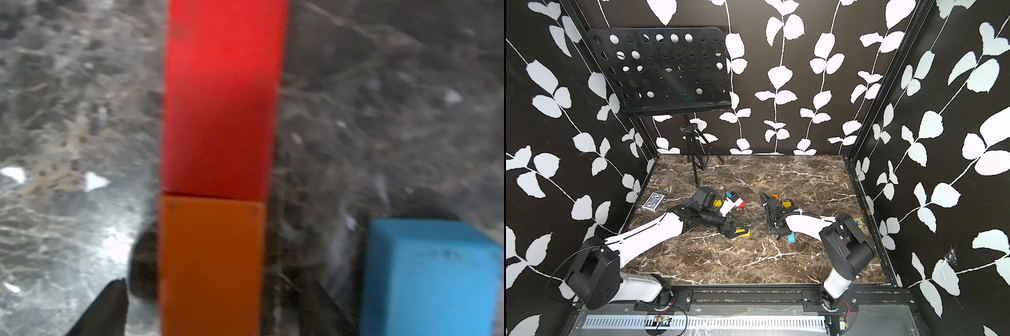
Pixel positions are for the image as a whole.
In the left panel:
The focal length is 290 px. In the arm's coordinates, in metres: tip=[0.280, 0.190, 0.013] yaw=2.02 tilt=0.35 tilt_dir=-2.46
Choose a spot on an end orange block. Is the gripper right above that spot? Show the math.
End orange block: pixel (210, 284)
Spot straight below the gripper: (211, 294)
Offset right in the picture ~ 0.000 m
Offset up in the picture ~ 0.010 m
Picture right, in the arm's axes = (cos(yaw), sin(yaw)) = (cos(2.02), sin(2.02)) = (-0.434, 0.901)
Picture up, in the arm's axes = (-sin(yaw), cos(yaw)) = (-0.901, -0.434)
Move = offset right * picture right + offset up * picture up = 0.000 * (-0.434, 0.901) + 0.010 * (-0.901, -0.434) = (-0.009, -0.004) m
Target = tip + move = (0.280, 0.190) + (-0.009, -0.004) = (0.271, 0.186) m
Length of the move = sqrt((-0.009)**2 + (-0.004)**2) = 0.010 m
Lined up (within 0.02 m)? 0.010 < 0.02, so yes
